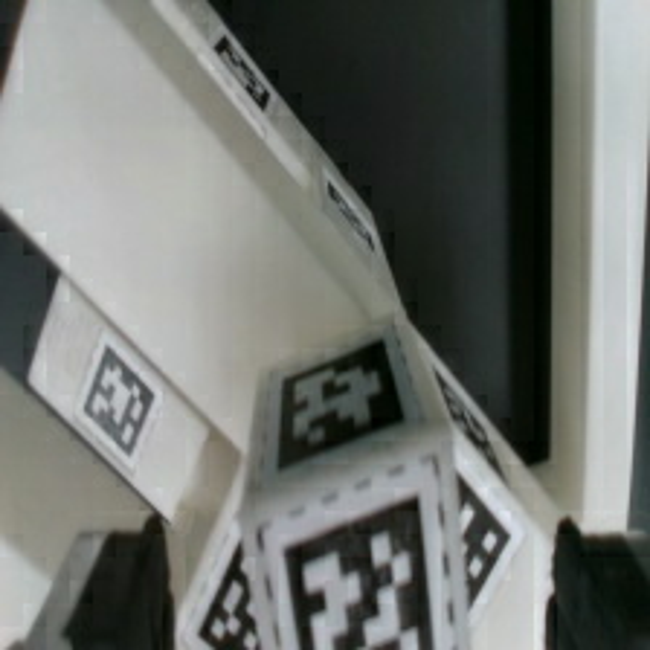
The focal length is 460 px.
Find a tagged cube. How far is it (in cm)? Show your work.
Location: (349, 509)
Endpoints: (246, 501), (454, 483)
Apparent span = √((454 - 246)² + (501 - 483)²) = 209 px
Actual span ≈ 3.0 cm
Distance from the camera = focal length × actual span / apparent span = 460 × 3.0 / 209 = 6.6 cm
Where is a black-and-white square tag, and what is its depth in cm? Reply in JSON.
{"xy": [117, 404], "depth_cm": 17.1}
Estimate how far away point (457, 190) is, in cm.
19.4
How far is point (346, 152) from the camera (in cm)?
18.8
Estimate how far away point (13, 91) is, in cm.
8.4
